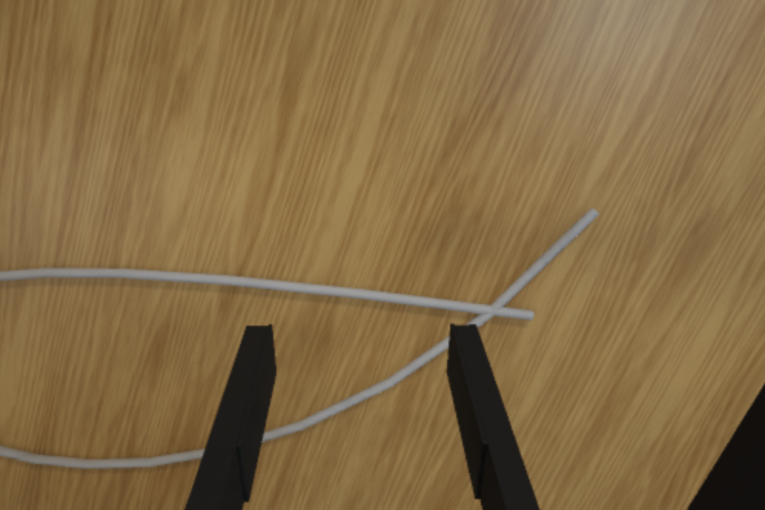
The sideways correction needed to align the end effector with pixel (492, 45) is 0.05 m to the right.
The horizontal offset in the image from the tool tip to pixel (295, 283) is 0.03 m to the left.
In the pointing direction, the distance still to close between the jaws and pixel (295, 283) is 0.07 m.
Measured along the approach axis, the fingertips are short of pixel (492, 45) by 0.09 m.
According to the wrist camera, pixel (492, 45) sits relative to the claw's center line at 0.07 m up.
